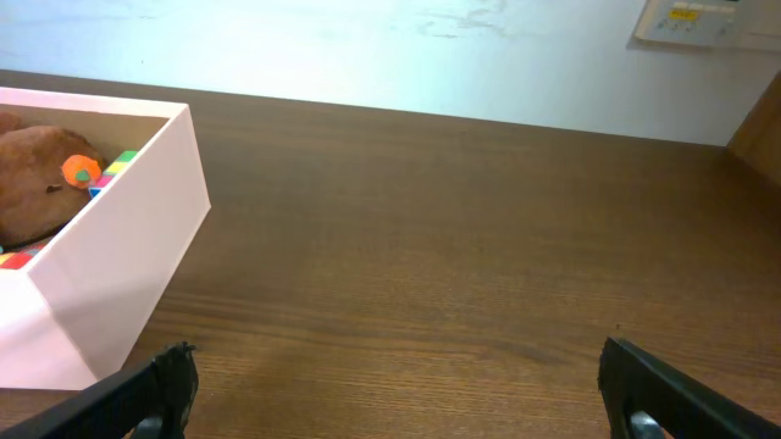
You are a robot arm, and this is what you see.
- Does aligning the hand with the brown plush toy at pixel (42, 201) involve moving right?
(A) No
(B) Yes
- (A)
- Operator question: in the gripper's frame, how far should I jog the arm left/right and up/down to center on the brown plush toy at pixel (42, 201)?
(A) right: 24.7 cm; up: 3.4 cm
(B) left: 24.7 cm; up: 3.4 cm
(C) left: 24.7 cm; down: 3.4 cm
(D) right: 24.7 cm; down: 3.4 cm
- (C)
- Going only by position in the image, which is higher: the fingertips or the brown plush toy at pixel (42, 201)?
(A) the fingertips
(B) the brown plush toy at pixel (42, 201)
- (B)
